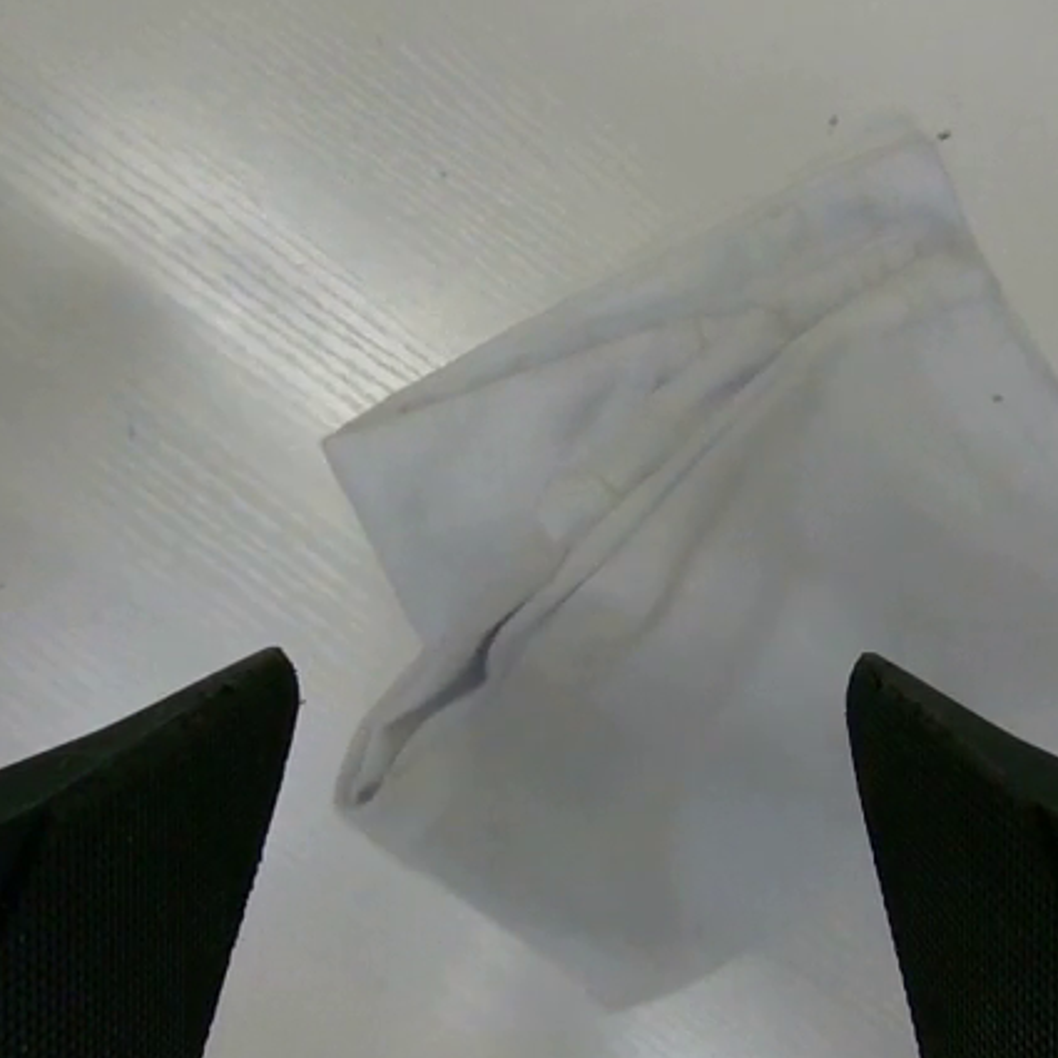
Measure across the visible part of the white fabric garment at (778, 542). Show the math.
Real size ≈ 23.3 cm
Endpoints: (350, 810), (1049, 374)
Size in the image = √((1049 − 350)² + (810 − 374)²) = 824 px
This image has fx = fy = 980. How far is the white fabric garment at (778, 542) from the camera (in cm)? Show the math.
Depth = focal length × real size / size in the image = 980 × 23.3 / 824 = 27.7 cm
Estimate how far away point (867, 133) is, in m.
0.262
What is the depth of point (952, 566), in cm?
27.7
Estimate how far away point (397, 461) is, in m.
0.266
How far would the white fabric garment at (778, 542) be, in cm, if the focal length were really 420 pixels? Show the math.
Depth = focal length × real size / size in the image = 420 × 23.3 / 824 = 11.9 cm
